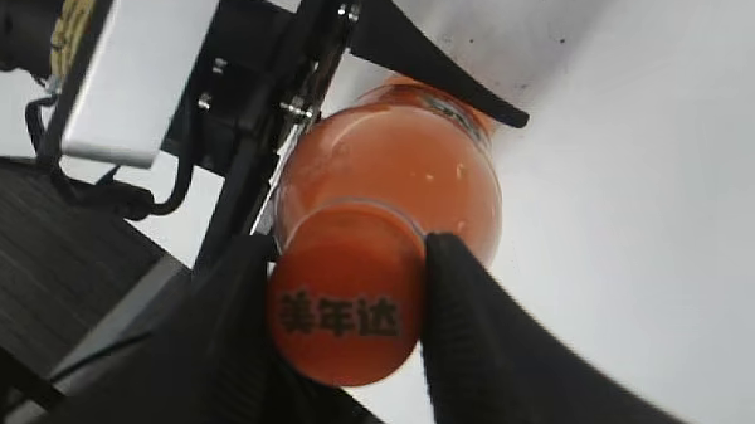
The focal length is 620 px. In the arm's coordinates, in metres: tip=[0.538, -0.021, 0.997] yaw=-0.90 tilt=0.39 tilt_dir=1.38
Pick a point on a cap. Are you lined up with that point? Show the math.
Cap: at (346, 308)
Spot straight below the gripper: (349, 281)
Gap right in the picture ~ 0.004 m
Gap up in the picture ~ 0.002 m
Picture right, in the arm's axes = (cos(yaw), sin(yaw)) = (cos(-0.90), sin(-0.90)) = (0.622, -0.783)
Picture up, in the arm's axes = (-sin(yaw), cos(yaw)) = (0.783, 0.622)
Move = gap right * picture right + gap up * picture up = 0.004 * (0.622, -0.783) + 0.002 * (0.783, 0.622) = (0.004, -0.002) m
Goal = tip + move = (0.538, -0.021) + (0.004, -0.002) = (0.542, -0.023) m
Length of the move = sqrt(0.004**2 + (-0.002)**2) = 0.004 m
Lined up (within 0.02 m)? 0.004 < 0.02, so yes
